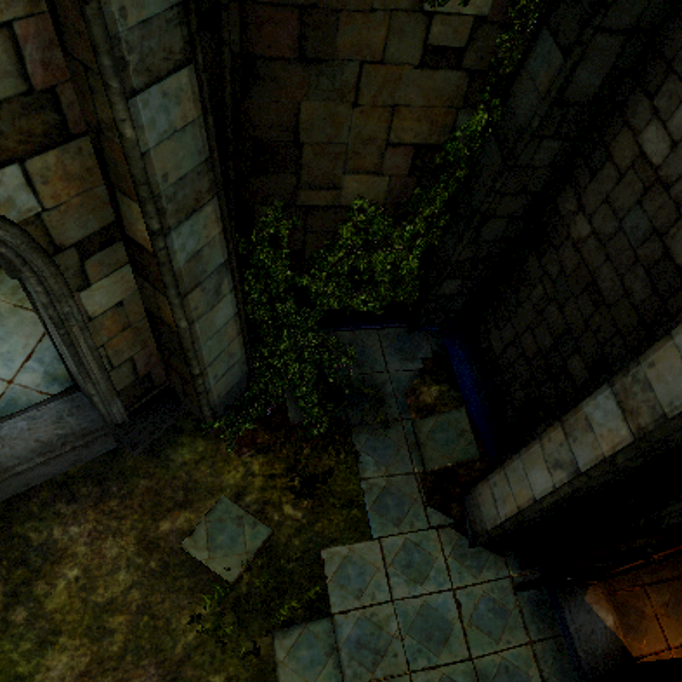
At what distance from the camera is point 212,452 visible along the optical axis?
7339 millimetres

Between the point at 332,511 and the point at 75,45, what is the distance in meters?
5.35

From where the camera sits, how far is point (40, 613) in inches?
241

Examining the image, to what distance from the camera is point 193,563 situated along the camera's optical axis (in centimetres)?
660

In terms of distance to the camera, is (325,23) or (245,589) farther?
(245,589)

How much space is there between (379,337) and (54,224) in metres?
4.87

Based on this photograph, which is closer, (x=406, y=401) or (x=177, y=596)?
(x=177, y=596)

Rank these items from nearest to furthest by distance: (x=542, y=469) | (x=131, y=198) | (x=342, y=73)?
(x=131, y=198)
(x=542, y=469)
(x=342, y=73)

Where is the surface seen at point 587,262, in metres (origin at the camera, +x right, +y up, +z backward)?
(2.74, 0.83, -6.16)

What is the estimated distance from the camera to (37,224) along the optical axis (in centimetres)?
476

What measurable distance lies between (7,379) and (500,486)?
6.49m

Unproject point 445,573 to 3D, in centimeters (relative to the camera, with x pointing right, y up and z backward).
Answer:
(134, -299, -674)

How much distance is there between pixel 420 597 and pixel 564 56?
6.05 meters

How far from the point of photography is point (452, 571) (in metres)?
6.77

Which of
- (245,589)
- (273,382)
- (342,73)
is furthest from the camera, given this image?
(273,382)

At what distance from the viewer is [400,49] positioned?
598cm

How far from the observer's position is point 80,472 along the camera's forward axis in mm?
7219

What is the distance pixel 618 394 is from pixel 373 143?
394 centimetres

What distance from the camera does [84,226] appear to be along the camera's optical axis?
16.8 ft

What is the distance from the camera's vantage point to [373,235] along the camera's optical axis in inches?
292

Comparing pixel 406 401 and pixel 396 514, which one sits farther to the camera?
pixel 406 401

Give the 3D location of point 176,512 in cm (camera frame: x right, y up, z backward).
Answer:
(-207, -221, -694)

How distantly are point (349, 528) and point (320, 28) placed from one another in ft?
18.0
